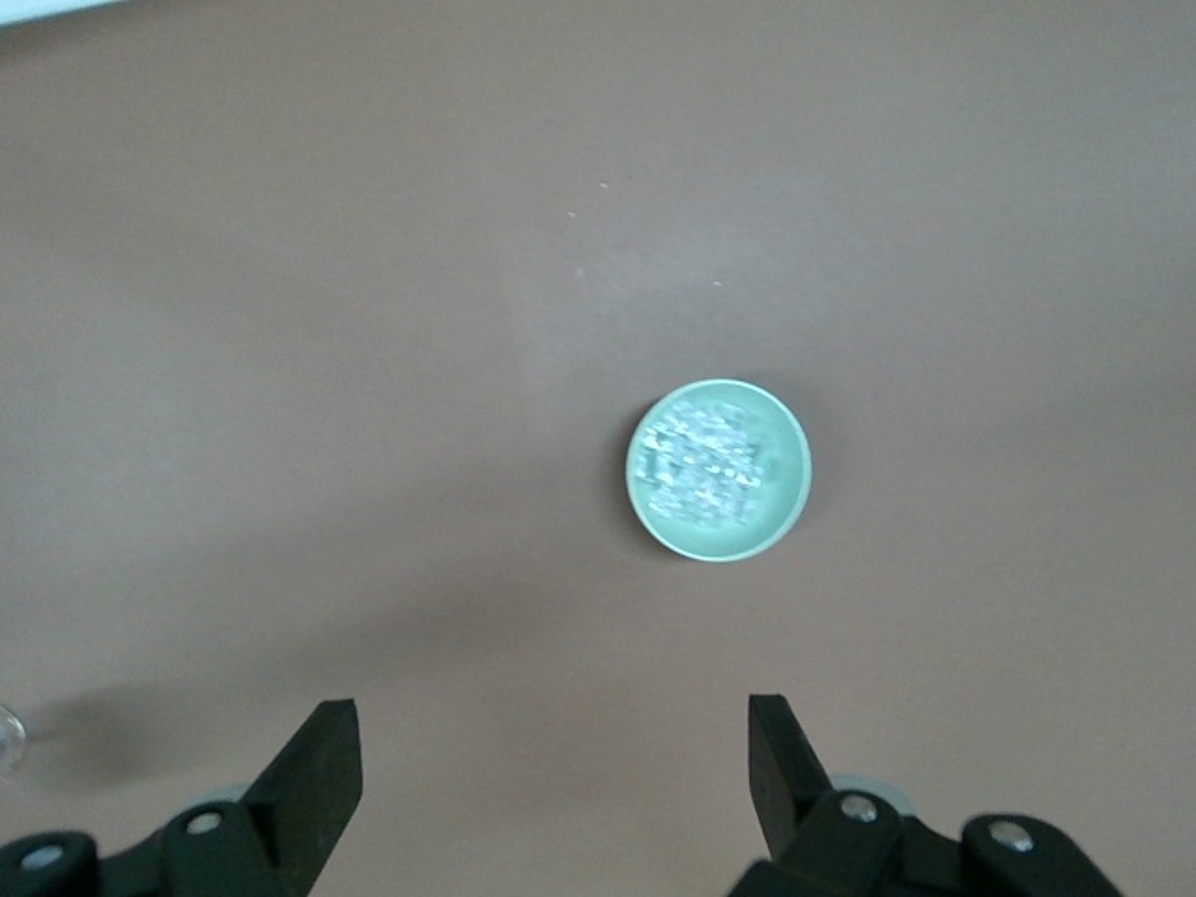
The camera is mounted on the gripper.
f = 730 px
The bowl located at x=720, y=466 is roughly 13.8 cm across.
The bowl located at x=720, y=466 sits 56.0 cm from the camera.
